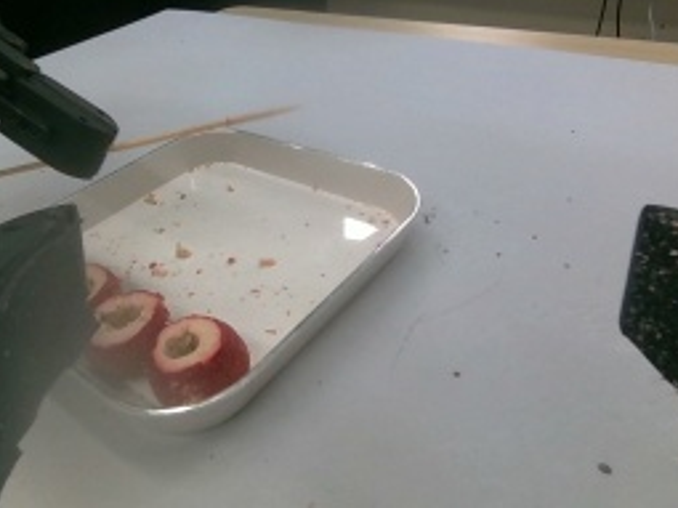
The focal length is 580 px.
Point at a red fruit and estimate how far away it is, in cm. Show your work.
Location: (200, 355)
Edges: (150, 373), (243, 342)
Size in the image = sqrt((243 - 150)^2 + (373 - 342)^2) = 98 px
True size ≈ 2.9 cm
Depth = focal length * true size / size in the image = 580 * 2.9 / 98 = 17.2 cm
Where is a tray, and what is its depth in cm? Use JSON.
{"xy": [248, 224], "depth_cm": 26.3}
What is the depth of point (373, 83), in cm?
39.8
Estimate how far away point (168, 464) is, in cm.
16.7
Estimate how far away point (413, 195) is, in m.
0.239
